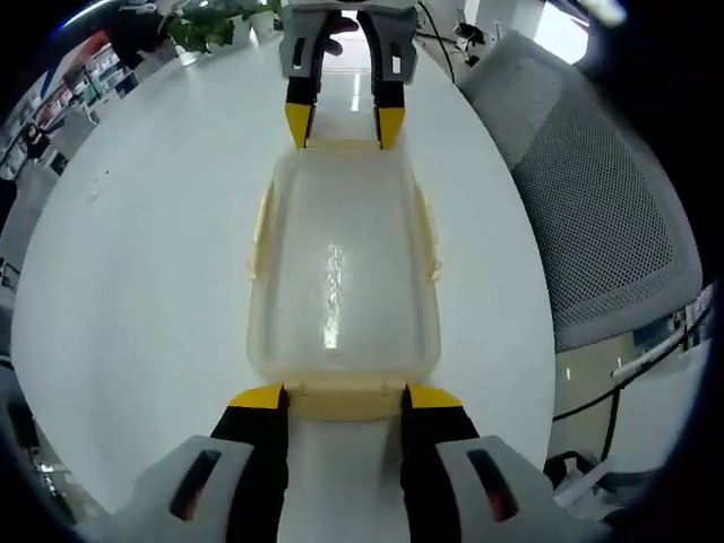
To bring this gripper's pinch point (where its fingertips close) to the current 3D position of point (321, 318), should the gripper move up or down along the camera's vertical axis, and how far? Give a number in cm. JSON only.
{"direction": "up", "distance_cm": 2.5}

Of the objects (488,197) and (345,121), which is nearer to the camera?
(488,197)

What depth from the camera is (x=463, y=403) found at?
0.430 feet

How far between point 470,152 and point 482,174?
1.42 inches

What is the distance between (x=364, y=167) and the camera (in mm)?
183

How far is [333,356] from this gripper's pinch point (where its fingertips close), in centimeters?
1.1

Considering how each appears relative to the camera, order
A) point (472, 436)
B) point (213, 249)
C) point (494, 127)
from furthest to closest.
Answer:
point (494, 127), point (213, 249), point (472, 436)

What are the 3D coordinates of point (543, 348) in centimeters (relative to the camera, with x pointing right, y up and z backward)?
(15.5, -6.2, -14.3)

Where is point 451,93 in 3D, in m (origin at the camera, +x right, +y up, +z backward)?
(0.158, 0.294, -0.284)

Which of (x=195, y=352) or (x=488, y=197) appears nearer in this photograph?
(x=195, y=352)

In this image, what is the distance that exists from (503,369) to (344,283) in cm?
13.1

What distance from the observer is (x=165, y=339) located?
0.452ft

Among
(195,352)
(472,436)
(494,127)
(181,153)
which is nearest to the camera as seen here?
(472,436)

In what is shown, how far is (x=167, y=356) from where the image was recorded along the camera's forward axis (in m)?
0.133

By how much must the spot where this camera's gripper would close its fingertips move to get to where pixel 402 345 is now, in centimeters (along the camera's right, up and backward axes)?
(3.0, 0.9, -0.7)

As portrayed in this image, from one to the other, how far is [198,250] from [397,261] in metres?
0.156

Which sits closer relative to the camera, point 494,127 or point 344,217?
point 344,217

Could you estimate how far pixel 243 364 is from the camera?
13.7cm

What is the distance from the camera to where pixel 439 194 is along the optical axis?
0.629ft

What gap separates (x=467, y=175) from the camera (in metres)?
0.204

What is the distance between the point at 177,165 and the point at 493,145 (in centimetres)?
39.0

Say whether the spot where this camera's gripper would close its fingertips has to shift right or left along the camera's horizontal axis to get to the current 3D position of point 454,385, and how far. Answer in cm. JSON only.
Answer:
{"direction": "right", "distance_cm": 6.8}

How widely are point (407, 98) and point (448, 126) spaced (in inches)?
2.98

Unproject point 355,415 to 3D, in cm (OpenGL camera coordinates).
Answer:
(0.1, -7.7, -11.3)

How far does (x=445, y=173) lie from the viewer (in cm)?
20.3

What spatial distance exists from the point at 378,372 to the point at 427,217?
10.8cm

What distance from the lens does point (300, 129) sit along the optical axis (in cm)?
16.6
